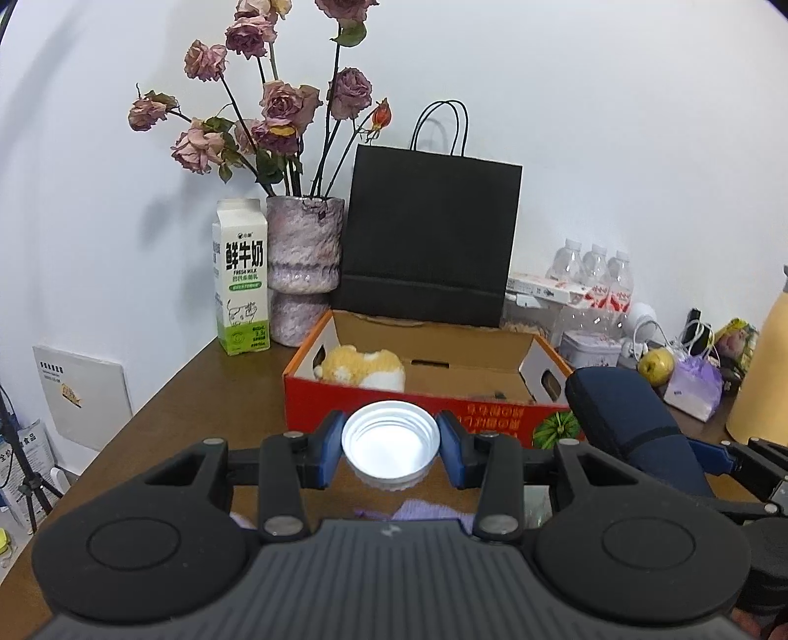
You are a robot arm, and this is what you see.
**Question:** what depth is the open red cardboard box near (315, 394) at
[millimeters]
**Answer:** Roughly 345mm from the viewpoint.

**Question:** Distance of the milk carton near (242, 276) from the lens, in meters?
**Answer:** 0.500m or so.

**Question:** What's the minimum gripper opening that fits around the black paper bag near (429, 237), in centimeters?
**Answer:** Just about 25.1cm.

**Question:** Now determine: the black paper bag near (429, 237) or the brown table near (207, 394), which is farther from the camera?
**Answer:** The black paper bag, it's more distant.

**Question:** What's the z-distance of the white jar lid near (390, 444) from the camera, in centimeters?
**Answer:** I'd say 12.6cm.

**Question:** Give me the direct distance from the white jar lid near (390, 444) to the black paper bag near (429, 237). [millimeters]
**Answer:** Looks like 444mm.

